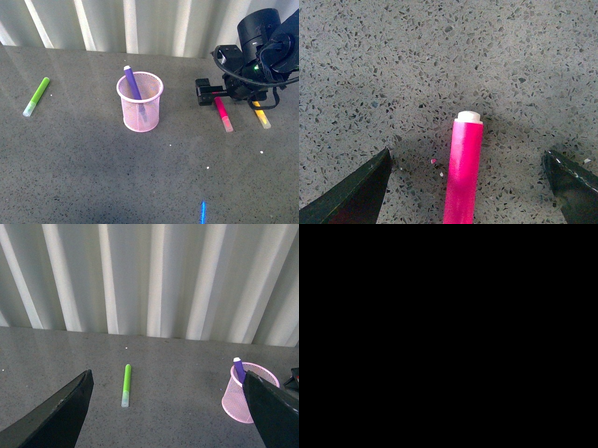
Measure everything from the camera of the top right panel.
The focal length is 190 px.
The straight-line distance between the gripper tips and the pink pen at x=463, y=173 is 13 millimeters.
